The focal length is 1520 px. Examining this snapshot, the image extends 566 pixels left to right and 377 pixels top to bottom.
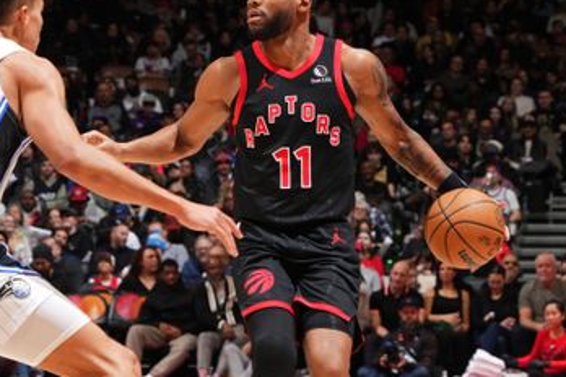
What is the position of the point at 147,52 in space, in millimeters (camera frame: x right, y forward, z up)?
(-1791, 20021, 1790)

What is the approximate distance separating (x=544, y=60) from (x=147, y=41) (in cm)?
520

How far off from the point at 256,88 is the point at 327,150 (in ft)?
1.17

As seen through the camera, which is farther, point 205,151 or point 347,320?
point 205,151

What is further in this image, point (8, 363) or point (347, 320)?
point (8, 363)

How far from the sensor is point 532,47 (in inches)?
780

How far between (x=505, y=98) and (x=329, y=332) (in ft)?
44.4

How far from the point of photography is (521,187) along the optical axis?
17521mm

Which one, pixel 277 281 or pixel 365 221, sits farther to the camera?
pixel 365 221

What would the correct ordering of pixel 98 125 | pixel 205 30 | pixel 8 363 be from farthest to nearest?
1. pixel 205 30
2. pixel 98 125
3. pixel 8 363

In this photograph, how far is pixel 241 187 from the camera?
563 cm

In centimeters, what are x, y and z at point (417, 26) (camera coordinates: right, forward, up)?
(180, 2065, 217)

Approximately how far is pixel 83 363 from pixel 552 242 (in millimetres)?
13897

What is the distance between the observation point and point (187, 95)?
1877 cm

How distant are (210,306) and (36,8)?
31.1ft

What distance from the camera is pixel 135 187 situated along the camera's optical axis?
4.12 m

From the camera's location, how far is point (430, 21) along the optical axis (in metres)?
20.2

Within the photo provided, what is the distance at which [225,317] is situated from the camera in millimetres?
14279

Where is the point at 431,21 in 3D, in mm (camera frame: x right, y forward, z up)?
(1940, 20090, 2176)

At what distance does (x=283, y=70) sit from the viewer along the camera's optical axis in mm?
5633

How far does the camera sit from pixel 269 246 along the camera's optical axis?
549 centimetres

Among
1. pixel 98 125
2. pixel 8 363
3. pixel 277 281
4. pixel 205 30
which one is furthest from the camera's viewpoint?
pixel 205 30

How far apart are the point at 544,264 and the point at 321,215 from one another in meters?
9.41
